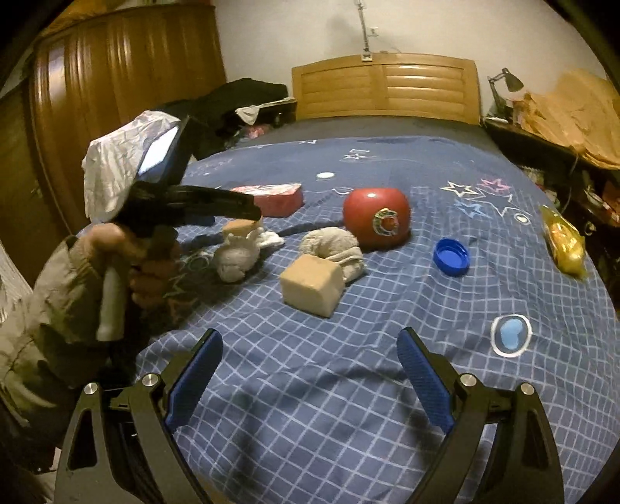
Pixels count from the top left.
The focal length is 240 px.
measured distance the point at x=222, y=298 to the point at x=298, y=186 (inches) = 8.6
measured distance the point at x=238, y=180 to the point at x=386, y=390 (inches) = 23.4
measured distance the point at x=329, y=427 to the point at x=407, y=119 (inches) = 64.7
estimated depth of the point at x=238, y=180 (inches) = 23.0
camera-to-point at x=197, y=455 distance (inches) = 4.2
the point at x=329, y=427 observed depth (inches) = 4.5
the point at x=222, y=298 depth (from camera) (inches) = 8.8
